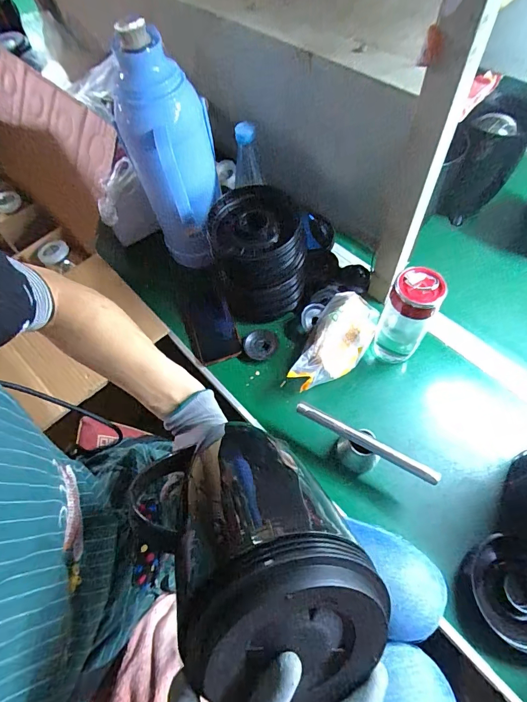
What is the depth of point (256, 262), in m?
0.563
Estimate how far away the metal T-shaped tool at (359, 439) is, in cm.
53.6
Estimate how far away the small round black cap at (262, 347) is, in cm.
65.4
